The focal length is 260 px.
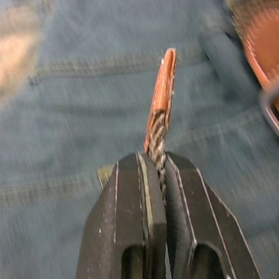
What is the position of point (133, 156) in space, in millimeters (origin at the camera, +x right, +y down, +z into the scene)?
(-2, 6, 83)

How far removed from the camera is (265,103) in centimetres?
14.4

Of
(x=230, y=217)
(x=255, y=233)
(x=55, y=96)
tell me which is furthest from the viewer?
(x=55, y=96)

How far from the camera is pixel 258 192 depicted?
137mm

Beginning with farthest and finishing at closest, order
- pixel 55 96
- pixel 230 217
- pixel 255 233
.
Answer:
pixel 55 96 → pixel 255 233 → pixel 230 217

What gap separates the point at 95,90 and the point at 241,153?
0.330 feet

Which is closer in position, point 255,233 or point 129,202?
point 129,202

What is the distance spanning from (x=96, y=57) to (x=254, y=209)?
141mm

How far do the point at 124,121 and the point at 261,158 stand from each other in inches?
3.30

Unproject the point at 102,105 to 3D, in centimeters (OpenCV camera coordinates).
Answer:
(-2.4, -2.2, 17.2)

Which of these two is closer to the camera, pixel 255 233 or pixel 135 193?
pixel 135 193

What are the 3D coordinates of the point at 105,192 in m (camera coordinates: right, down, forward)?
(-0.009, 0.014, 0.071)

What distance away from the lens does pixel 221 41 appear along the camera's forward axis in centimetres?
17.3

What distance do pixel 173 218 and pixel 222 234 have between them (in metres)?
0.013

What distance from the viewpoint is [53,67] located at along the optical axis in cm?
18.2

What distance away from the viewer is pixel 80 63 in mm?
184

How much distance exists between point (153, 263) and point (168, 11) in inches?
7.45

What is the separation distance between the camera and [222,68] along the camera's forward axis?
16.8 cm

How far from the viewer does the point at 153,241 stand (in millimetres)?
60

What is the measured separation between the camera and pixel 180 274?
64 mm

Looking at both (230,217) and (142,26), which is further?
(142,26)

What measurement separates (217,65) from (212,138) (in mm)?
49

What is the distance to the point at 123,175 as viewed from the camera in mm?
73
